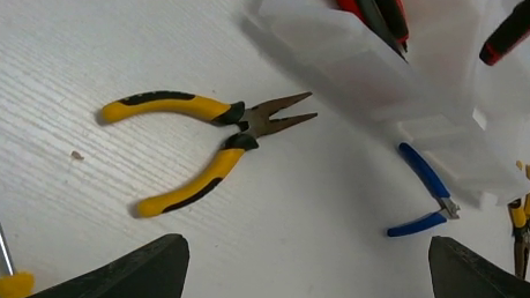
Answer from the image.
Counting items across the picture from one side, which side, left or right, should you count from for the yellow-and-black pliers at (255, 124) to be counted before the yellow-handled screwdriver at (12, 288)?
=> Right.
Should a gripper that must stay clear of the yellow-handled screwdriver at (12, 288) avoid moving left from the yellow-and-black pliers at (255, 124), as seen by the camera?
=> Yes.
In image coordinates where y increases downward, which object has the smaller y value: the yellow-handled screwdriver at (12, 288) or the yellow-and-black pliers at (255, 124)?
=> The yellow-and-black pliers.
